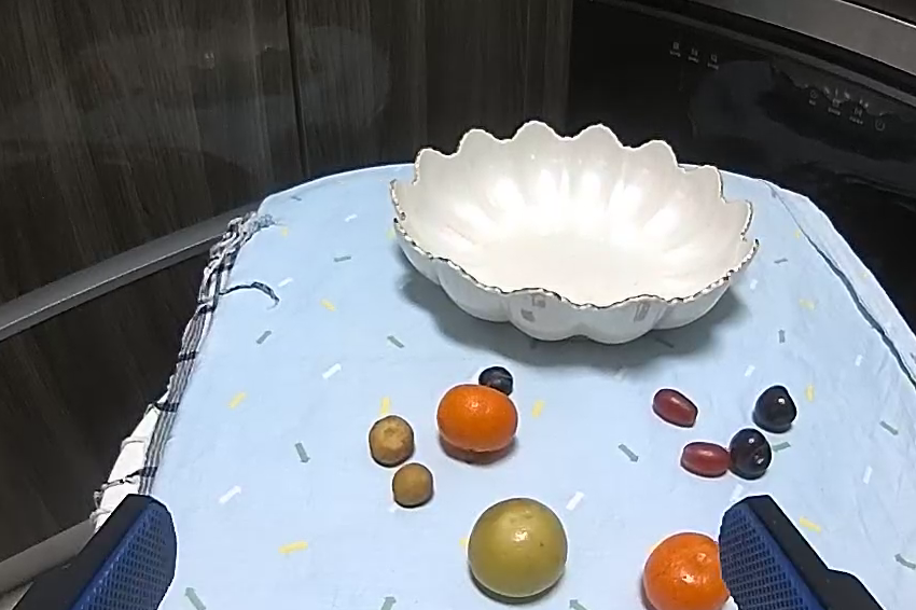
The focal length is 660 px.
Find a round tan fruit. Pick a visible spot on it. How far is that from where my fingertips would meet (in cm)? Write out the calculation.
Where the fingertips would meet: at (445, 485), depth ≈ 13.1 cm
Round tan fruit: at (517, 549), depth ≈ 28.7 cm
Ahead = object depth - fingertip depth = 28.7 - 13.1 = 15.6 cm
Right of the fingertips ≈ 3.3 cm
Down from the fingertips ≈ 7.3 cm
Total distance = √(ahead² + right² + down²) = √(15.6² + 3.3² + 7.3²) = 17.5 cm
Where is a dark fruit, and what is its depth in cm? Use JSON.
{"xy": [775, 413], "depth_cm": 37.8}
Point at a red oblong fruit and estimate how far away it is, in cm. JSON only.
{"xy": [709, 461], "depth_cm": 35.7}
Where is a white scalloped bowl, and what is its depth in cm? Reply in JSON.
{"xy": [547, 233], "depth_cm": 57.0}
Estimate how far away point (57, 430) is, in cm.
68.3
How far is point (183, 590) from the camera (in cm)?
30.0
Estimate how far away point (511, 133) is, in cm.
93.9
